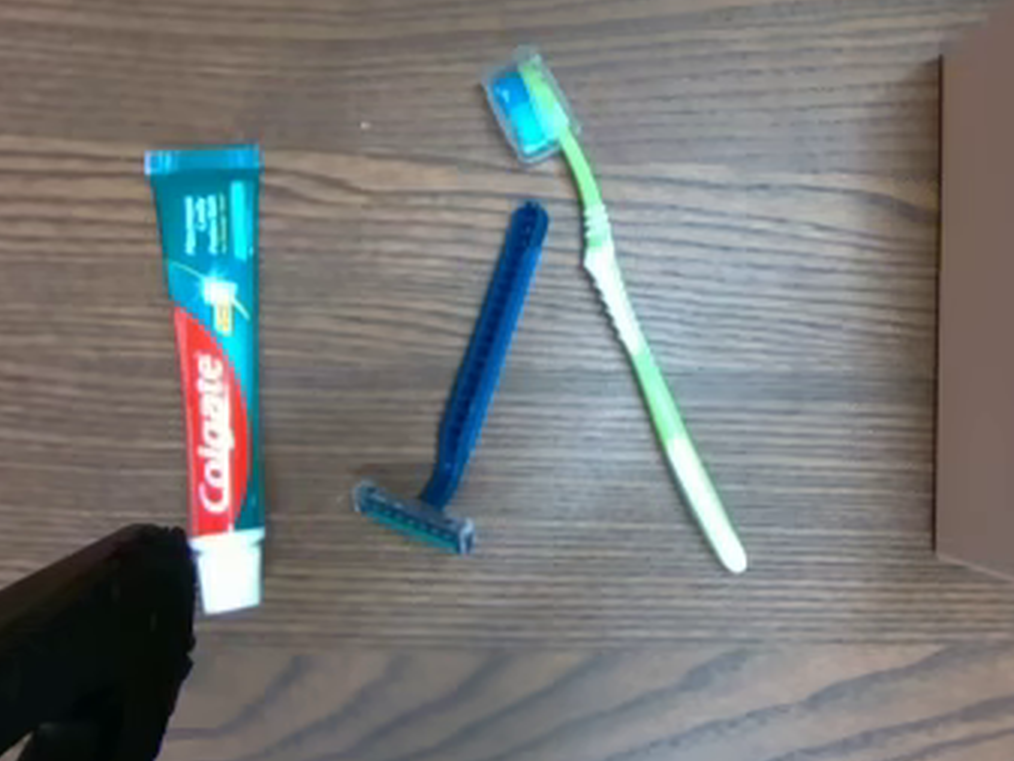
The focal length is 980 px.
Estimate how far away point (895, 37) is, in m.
0.372
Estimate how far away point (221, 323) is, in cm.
30.1
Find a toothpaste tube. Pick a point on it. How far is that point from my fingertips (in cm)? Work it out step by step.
Where the fingertips would meet: at (643, 583), depth ≈ 9.5 cm
Toothpaste tube: at (206, 178), depth ≈ 31.6 cm
Forward = object depth - fingertip depth = 31.6 - 9.5 = 22.1 cm
Right of the fingertips ≈ -14.4 cm
Down from the fingertips ≈ -5.3 cm
Straight-line distance = √(forward² + right² + down²) = √(22.1² + (-14.4)² + (-5.3)²) = 26.9 cm
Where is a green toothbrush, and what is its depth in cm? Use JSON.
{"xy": [525, 97], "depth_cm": 33.4}
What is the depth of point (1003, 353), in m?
0.302
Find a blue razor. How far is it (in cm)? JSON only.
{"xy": [419, 518], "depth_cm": 30.9}
